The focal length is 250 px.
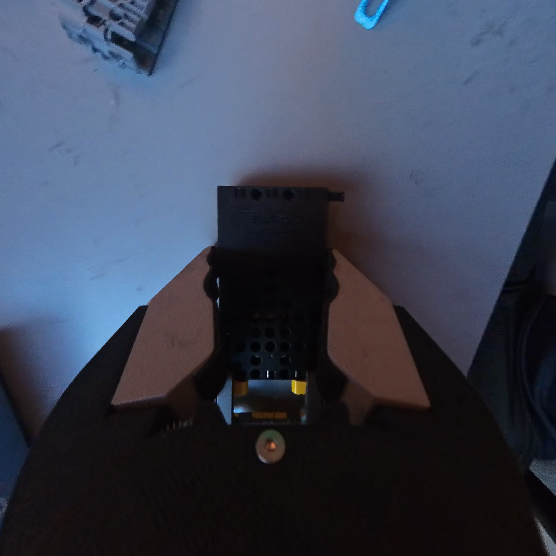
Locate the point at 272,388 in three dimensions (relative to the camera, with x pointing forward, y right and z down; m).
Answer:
(0.168, -0.004, 0.074)

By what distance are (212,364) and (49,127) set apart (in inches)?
6.75

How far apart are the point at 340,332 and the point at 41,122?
0.196 metres

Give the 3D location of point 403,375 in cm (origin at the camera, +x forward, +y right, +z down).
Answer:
(6.9, 3.4, 2.6)

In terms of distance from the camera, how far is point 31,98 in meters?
0.134

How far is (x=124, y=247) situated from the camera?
15.1 cm

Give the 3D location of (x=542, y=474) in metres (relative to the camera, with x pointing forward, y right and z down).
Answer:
(1.017, 1.043, 0.775)

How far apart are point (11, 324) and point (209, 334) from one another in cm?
17.1

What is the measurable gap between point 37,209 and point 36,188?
0.012 meters

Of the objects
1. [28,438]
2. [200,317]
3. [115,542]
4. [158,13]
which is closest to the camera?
[115,542]

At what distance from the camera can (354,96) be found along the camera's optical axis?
13.8cm

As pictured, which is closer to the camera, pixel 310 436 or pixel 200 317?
pixel 310 436

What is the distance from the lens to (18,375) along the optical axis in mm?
164

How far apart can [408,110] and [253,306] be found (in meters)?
0.140

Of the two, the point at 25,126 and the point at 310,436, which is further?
the point at 25,126

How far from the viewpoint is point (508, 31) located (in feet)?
0.435

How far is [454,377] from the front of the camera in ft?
0.224

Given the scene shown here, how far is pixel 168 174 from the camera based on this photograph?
0.471 ft

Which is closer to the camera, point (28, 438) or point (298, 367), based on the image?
point (298, 367)

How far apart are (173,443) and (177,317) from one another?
0.137ft

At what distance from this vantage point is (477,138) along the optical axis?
14.3 cm

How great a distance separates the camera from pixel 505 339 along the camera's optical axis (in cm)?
26.7

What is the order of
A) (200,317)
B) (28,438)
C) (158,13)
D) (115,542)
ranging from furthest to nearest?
1. (28,438)
2. (158,13)
3. (200,317)
4. (115,542)
